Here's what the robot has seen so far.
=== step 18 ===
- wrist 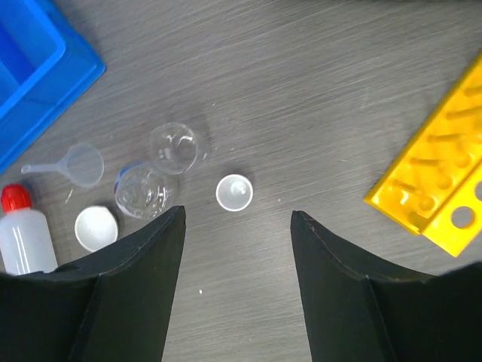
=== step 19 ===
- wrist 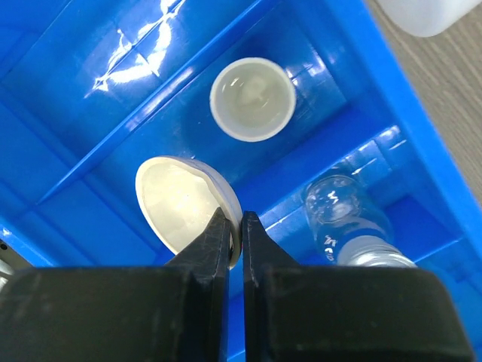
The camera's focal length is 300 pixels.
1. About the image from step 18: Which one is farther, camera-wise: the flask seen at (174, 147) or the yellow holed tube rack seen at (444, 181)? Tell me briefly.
The flask.
